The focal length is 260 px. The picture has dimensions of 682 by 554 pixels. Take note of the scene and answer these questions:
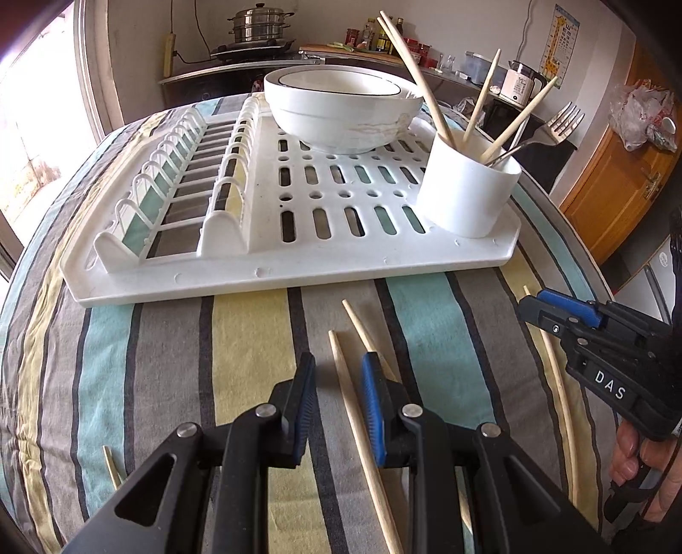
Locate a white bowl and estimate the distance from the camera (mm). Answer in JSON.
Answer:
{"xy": [341, 106], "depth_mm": 159}

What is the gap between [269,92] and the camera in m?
0.17

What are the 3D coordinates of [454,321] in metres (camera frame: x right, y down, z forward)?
(0.071, 0.017, 0.148)

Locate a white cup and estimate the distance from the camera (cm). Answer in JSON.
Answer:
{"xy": [466, 196], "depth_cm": 14.8}

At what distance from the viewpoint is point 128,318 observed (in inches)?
4.94

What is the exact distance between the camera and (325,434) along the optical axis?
10.9 centimetres

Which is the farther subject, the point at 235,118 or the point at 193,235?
the point at 235,118

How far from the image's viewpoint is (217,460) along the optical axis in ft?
0.21

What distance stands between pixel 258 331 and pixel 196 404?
0.168 ft

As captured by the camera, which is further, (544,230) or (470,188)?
(544,230)

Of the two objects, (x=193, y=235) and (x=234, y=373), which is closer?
(x=234, y=373)

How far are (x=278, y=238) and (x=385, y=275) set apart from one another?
0.07 meters

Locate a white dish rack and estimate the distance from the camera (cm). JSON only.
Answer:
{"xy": [273, 272], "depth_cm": 13.9}

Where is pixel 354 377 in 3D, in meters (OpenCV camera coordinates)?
(0.008, 0.042, 0.125)

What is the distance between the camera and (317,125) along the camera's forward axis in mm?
179

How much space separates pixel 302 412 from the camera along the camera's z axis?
0.08m

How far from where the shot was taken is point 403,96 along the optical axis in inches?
7.05

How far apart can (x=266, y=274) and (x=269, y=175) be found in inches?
4.29

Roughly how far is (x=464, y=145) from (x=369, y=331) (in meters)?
0.16

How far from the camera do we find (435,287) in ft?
0.53
